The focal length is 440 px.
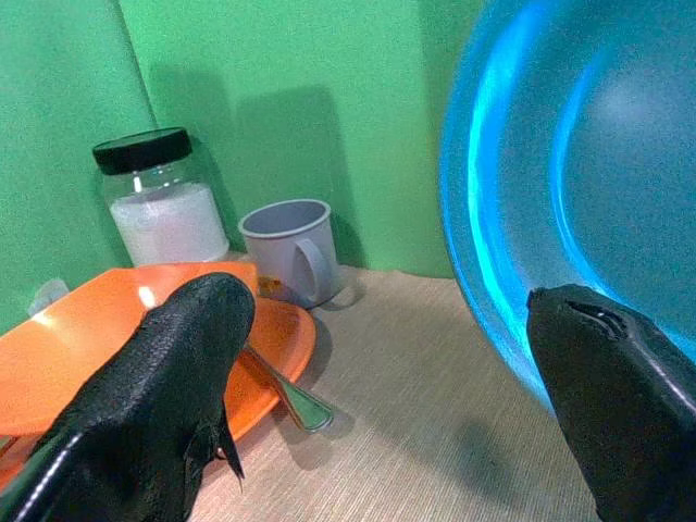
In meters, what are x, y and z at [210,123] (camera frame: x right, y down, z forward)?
(-0.153, -0.151, 0.478)

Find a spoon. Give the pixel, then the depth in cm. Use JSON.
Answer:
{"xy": [286, 393], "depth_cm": 28.8}

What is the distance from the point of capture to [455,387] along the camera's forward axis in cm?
28.7

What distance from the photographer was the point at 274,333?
0.361 metres

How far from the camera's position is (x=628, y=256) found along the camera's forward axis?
0.574 feet

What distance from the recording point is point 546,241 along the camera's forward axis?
184 millimetres

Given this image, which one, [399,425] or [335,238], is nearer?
[399,425]

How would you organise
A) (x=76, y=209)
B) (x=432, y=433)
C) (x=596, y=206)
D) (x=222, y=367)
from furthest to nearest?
1. (x=76, y=209)
2. (x=432, y=433)
3. (x=596, y=206)
4. (x=222, y=367)

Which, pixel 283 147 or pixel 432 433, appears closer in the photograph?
pixel 432 433

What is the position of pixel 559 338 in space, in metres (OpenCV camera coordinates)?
(0.040, 0.015, 0.084)

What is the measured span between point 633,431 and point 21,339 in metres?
0.393

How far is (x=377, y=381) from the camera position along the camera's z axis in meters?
0.307

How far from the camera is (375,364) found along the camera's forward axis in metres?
0.323

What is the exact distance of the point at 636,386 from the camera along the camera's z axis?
2.66 inches

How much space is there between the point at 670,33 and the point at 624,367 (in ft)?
0.441

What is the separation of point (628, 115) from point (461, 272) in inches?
3.63

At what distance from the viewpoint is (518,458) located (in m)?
0.233
